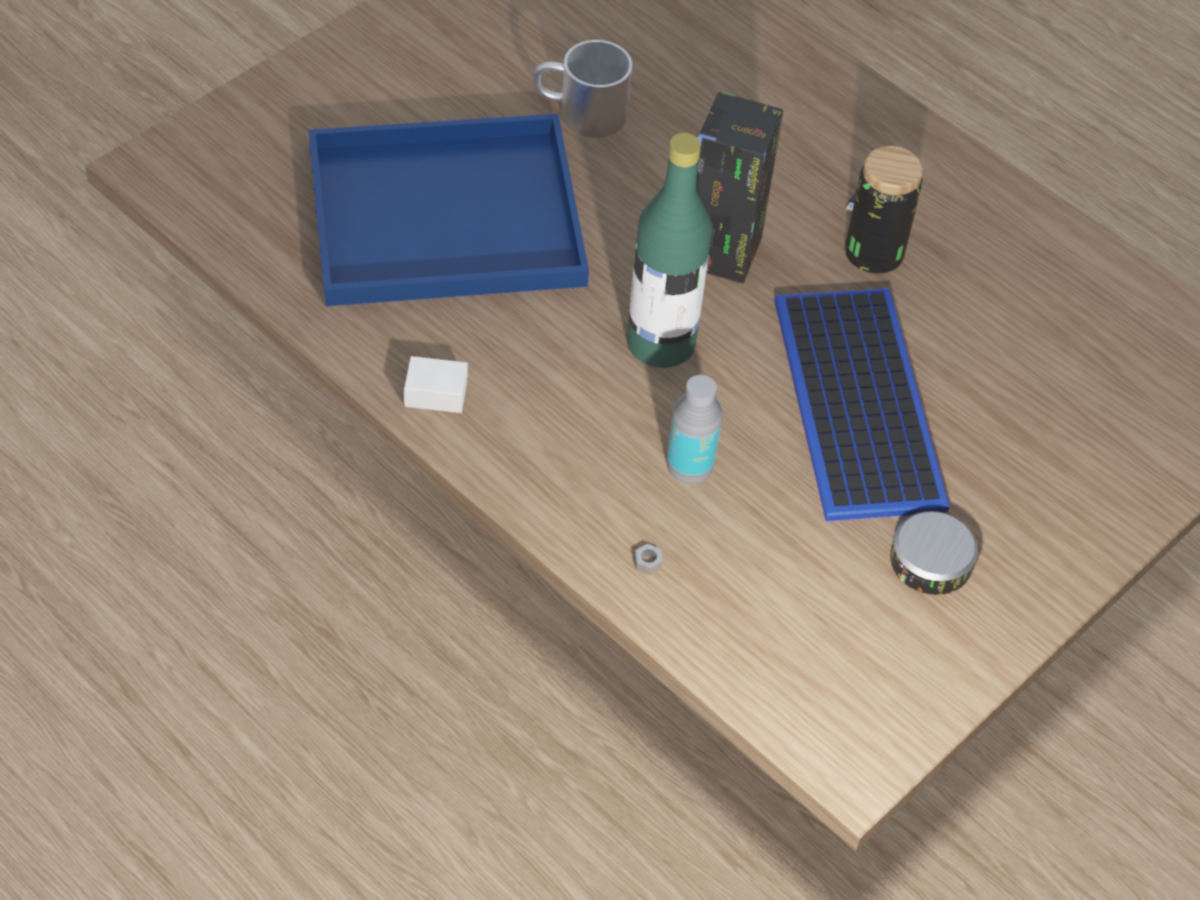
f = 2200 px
Q1. Depth to the box @ (736,179), please.
[A] 1178 centimetres
[B] 688 centimetres
[C] 402 centimetres
[D] 234 centimetres
A1. D

Q2. How far apart, point to point, are the surface at (946,112) and the tray @ (445,209)?
[A] 133 centimetres
[B] 82 centimetres
[C] 50 centimetres
[D] 31 centimetres
A2. A

Q3. I want to know how far the box @ (736,179) is from the bottle @ (670,264).
[A] 118 centimetres
[B] 15 centimetres
[C] 30 centimetres
[D] 60 centimetres
A3. B

Q4. the surface at (946,112) or the tray @ (445,209) nearer to camera
[A] the tray @ (445,209)
[B] the surface at (946,112)
A4. A

Q5. What's the depth of the bottle @ (670,264) in this frame?
[A] 65 centimetres
[B] 121 centimetres
[C] 225 centimetres
A5. C

Q6. Tell me how far into the scene the surface at (495,219) sits, measured from the camera.
[A] 55 centimetres
[B] 118 centimetres
[C] 250 centimetres
A6. C

